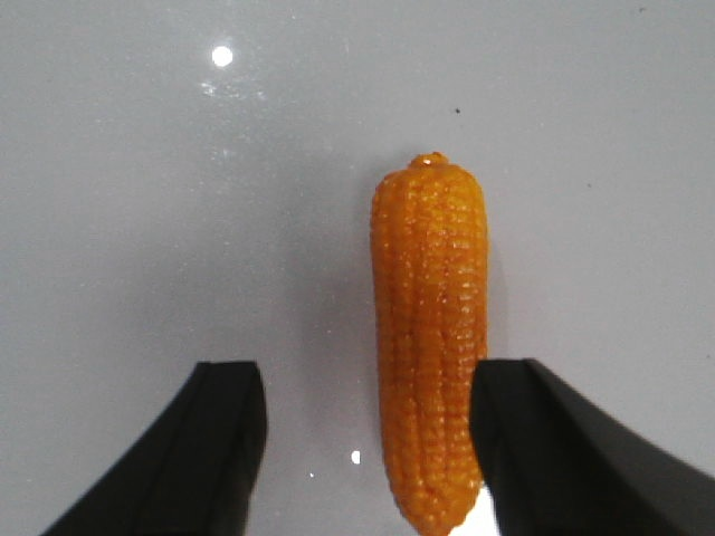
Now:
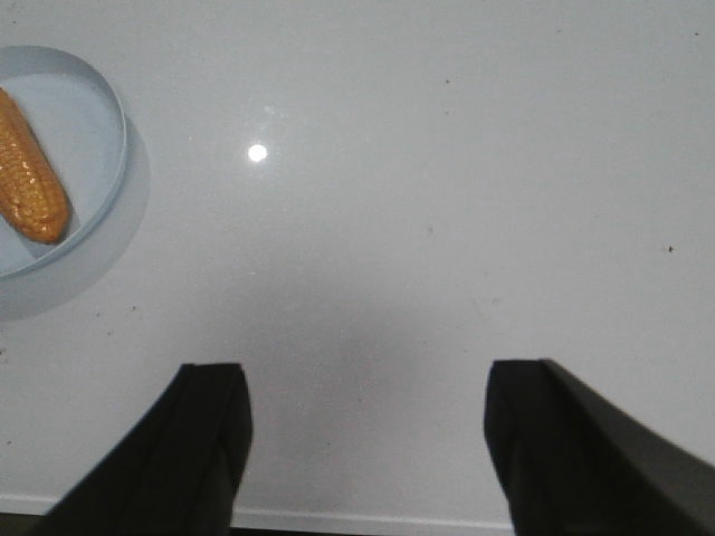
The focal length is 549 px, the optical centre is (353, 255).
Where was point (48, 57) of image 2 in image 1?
out of view
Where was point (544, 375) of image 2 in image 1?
on the gripper
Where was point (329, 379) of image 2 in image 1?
out of view
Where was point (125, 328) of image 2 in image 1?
out of view
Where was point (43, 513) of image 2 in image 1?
out of view
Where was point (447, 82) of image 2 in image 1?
[456, 110]
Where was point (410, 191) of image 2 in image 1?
hidden
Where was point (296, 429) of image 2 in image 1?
out of view
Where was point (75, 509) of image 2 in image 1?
on the gripper
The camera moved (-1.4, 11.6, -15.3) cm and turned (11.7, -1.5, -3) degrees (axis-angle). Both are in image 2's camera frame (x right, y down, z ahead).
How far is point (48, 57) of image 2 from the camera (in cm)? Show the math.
In image 1: out of view, so can't triangulate
Depth ≈ 41.3 cm
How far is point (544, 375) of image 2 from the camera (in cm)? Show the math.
In image 1: it moves with the camera, so can't triangulate
Depth ≈ 10.3 cm
